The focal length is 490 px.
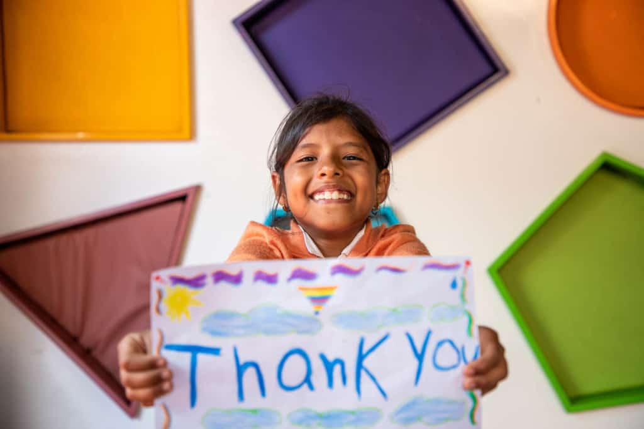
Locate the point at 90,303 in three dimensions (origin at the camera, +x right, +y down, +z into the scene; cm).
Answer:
(-56, 21, 118)

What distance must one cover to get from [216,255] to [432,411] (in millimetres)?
829

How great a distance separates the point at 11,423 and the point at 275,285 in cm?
109

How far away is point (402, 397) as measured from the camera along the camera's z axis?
18.4 inches

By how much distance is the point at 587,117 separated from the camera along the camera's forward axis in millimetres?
1252

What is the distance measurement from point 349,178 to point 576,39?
3.10 feet

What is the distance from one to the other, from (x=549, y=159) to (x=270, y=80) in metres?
0.73

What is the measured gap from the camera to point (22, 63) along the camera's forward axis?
120 centimetres

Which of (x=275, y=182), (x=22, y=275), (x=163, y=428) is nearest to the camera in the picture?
(x=163, y=428)

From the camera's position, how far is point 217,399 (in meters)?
0.46

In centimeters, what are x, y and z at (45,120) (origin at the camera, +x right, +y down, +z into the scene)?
(-68, -23, 121)

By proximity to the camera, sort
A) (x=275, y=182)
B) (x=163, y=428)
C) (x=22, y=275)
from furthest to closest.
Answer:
(x=22, y=275) > (x=275, y=182) > (x=163, y=428)

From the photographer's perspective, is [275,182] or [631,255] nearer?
[275,182]

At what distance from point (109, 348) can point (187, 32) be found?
79 centimetres

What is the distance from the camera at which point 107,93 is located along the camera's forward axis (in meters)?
1.21

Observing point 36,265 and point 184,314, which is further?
point 36,265

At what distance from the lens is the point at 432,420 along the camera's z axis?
47cm

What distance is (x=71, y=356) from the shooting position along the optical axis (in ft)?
3.83

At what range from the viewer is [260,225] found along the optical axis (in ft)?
2.47

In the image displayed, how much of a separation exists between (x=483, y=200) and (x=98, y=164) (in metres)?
0.96

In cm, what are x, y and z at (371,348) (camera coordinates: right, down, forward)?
(5, 13, 47)

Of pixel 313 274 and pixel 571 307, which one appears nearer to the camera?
pixel 313 274

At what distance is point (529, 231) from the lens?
3.99 feet
